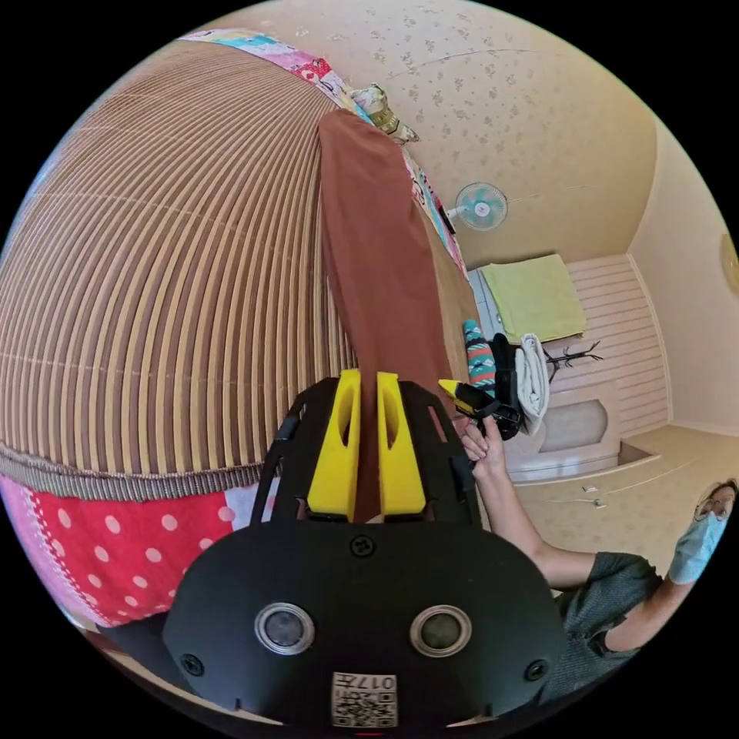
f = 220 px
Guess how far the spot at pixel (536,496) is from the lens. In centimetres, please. about 111.1 centimetres
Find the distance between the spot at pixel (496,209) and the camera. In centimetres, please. about 105.0 centimetres
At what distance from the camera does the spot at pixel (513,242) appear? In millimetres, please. about 1660 millimetres
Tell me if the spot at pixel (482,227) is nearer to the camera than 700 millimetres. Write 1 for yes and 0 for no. 0
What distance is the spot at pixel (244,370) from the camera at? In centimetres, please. about 11.1 centimetres
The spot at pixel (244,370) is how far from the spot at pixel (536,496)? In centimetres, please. about 177.3 centimetres
